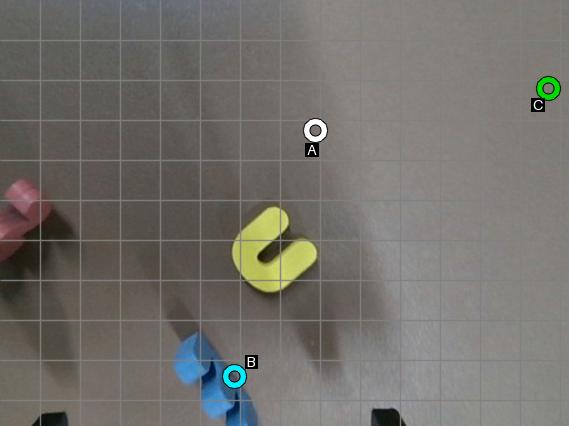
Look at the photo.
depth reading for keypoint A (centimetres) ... 17.2
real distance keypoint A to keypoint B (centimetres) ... 8.9
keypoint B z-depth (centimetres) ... 17.7
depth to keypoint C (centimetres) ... 17.6
